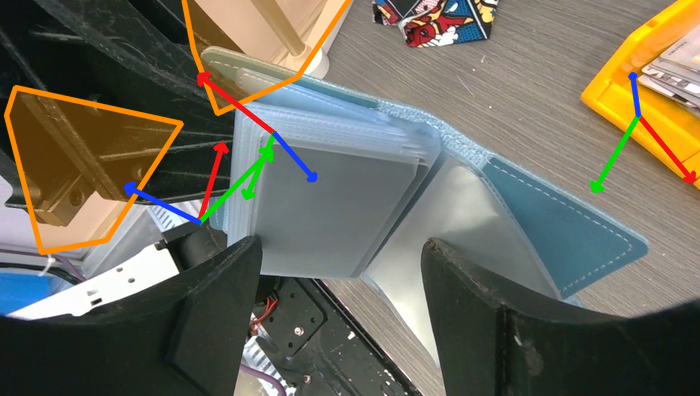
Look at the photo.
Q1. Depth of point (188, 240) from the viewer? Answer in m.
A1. Looks like 0.341m.

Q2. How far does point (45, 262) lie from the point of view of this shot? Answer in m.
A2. It's roughly 0.557m from the lens.

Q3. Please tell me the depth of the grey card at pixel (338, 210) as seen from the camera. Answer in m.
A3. Around 0.129m.

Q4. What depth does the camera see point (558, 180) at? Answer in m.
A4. Close to 0.364m.

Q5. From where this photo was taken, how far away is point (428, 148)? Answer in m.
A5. The depth is 0.118m.

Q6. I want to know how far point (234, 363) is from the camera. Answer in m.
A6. I'd say 0.117m.

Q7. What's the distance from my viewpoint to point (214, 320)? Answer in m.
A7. It's 0.098m away.

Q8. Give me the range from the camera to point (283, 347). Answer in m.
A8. Around 0.419m.

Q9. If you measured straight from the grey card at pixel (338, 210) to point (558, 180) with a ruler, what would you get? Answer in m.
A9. About 0.324m apart.

